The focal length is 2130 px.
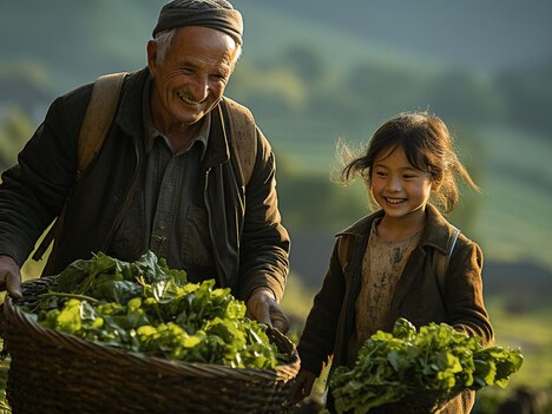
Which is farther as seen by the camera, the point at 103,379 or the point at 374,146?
the point at 374,146

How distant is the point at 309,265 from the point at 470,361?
66.1m

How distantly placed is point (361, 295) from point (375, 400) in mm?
1733

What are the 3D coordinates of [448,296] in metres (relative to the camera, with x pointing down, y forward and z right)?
(0.32, 7.67, 0.62)

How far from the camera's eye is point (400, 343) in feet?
21.6

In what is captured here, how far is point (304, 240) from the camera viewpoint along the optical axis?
78647 millimetres

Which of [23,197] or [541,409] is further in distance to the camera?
[541,409]

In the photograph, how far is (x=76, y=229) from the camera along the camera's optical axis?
8677 mm

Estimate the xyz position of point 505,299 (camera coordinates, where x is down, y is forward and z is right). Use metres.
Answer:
(3.24, 75.31, 8.09)

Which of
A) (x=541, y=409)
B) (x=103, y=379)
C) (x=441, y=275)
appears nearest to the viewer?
(x=103, y=379)

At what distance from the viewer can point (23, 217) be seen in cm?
850

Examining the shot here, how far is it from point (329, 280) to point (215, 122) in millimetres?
937

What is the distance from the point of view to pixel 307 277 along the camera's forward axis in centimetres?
6908

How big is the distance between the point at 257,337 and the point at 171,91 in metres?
1.90

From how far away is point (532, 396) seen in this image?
20.7m

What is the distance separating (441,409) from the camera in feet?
24.1

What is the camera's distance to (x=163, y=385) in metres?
6.05

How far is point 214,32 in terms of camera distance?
819 centimetres

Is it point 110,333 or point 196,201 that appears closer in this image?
point 110,333

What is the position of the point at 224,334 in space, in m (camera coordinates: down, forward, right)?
(0.38, 6.44, -0.15)

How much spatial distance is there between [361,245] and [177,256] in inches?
34.3

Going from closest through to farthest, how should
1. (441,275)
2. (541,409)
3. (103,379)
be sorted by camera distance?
(103,379), (441,275), (541,409)

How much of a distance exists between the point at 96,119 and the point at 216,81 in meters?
0.71
